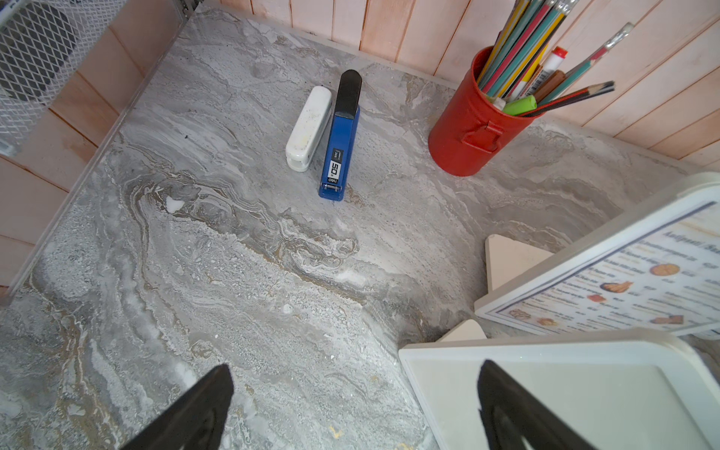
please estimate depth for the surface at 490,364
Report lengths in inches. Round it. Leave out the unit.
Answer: 3
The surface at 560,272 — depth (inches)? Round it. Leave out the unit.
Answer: 8
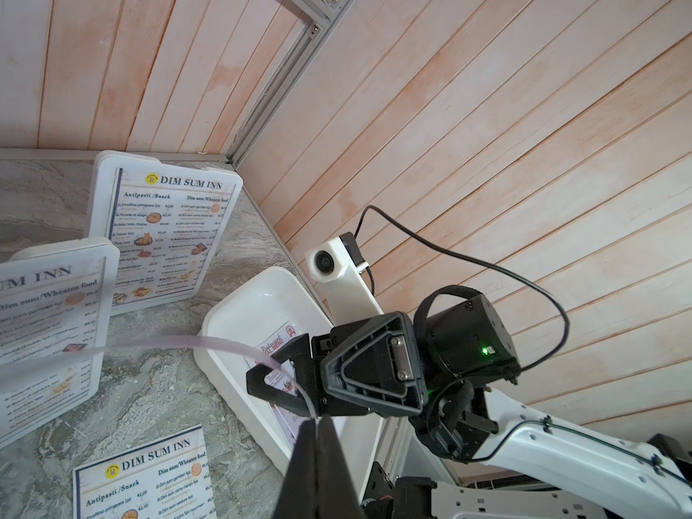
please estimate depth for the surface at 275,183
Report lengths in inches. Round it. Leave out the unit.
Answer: 30
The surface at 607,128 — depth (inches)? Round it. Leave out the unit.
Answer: 21
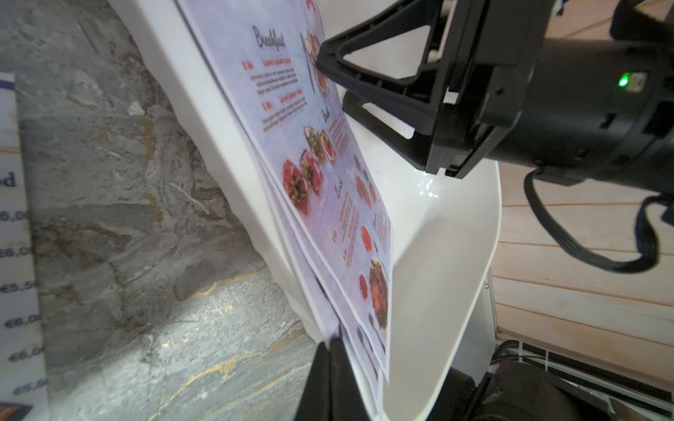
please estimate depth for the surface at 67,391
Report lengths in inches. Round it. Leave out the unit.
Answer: 4
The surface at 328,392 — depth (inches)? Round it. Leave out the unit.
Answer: 3
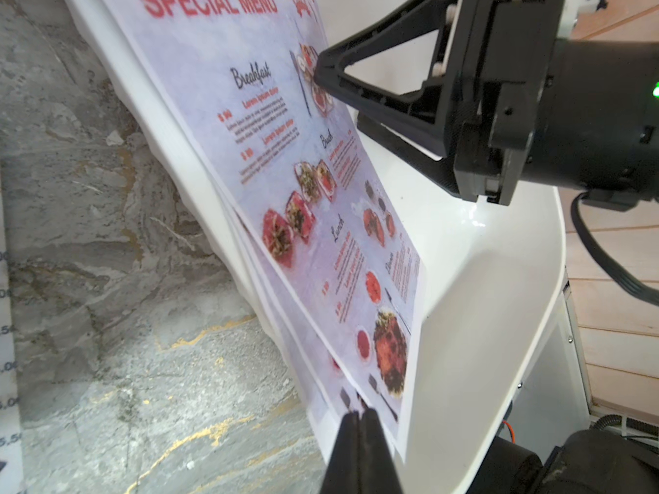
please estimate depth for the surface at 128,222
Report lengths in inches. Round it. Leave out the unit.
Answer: 6
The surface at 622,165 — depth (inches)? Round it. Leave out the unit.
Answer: 4
